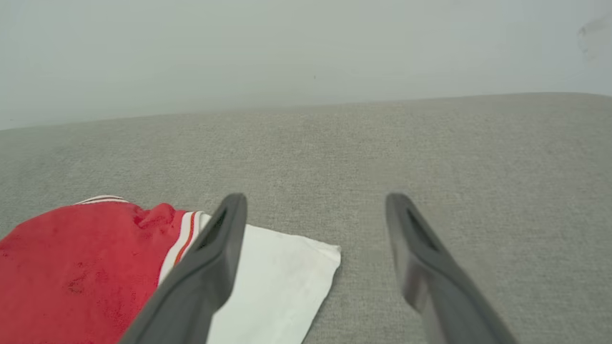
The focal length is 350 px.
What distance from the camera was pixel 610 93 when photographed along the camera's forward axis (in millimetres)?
579

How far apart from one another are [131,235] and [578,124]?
17.62 inches

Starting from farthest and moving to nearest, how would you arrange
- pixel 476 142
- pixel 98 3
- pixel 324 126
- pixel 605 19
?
pixel 98 3 → pixel 605 19 → pixel 324 126 → pixel 476 142

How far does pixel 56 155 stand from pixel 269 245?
0.336m

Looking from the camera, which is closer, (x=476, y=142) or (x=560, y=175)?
(x=560, y=175)

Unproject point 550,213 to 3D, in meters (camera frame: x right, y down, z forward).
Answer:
(0.191, 0.032, 0.266)

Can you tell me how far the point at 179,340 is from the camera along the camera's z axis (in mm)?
65

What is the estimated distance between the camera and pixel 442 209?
10.95 inches

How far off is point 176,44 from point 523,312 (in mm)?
624

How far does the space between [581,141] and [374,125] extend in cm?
20.5

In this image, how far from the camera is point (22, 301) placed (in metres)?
0.227

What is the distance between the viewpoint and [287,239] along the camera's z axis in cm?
26.6

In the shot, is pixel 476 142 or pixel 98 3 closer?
pixel 476 142

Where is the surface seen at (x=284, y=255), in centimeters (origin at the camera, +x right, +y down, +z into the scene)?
(-1.6, 6.1, 25.4)

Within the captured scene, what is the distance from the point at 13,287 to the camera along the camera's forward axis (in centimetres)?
23.5

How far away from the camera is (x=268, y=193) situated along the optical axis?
0.316m

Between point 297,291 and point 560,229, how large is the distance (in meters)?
0.201

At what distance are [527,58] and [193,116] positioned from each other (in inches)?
21.04

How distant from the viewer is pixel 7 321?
0.702ft

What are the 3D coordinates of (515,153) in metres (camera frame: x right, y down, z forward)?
(0.199, -0.018, 0.327)

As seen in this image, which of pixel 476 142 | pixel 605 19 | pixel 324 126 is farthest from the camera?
pixel 605 19

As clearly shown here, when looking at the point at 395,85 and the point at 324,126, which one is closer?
the point at 324,126

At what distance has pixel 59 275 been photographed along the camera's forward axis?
0.810 ft
